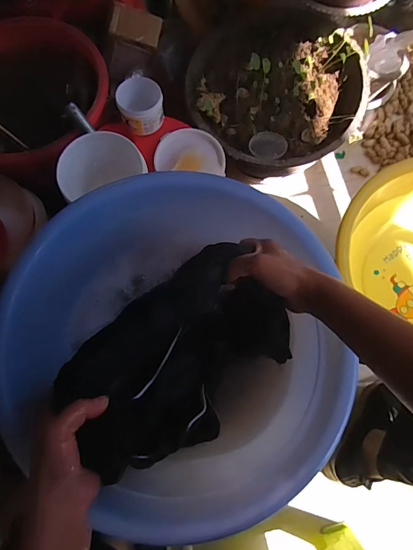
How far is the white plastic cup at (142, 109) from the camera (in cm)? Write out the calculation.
Endpoints: (139, 75), (139, 135)
True span ≈ 10.7 cm
Apparent span = 135 - 75 = 60 px
Focal length ≈ 370 px
Depth = focal length × true span / apparent span = 370 × 10.7 / 60 = 66.0 cm
